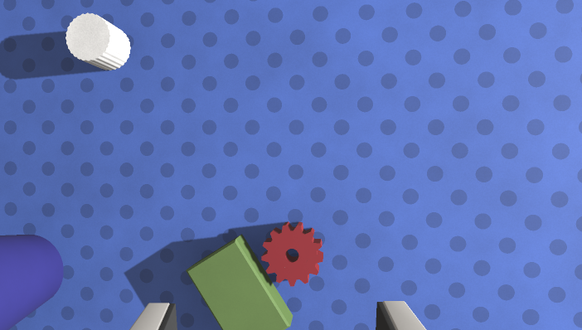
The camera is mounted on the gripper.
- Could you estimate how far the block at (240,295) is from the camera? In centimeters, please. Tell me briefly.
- The z-distance from the camera to the block at (240,295) is 27.5 centimeters.
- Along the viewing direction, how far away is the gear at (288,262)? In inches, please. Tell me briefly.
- The gear at (288,262) lies at roughly 10.9 inches from the camera.
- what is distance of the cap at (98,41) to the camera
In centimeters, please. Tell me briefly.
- The range from the camera to the cap at (98,41) is 27.5 centimeters.
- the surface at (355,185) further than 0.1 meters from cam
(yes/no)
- Yes.
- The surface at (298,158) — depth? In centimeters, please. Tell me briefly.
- The surface at (298,158) appears at a camera distance of 29.4 centimeters.
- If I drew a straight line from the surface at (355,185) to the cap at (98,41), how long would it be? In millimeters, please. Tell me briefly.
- From the surface at (355,185) to the cap at (98,41) it is 183 millimeters.
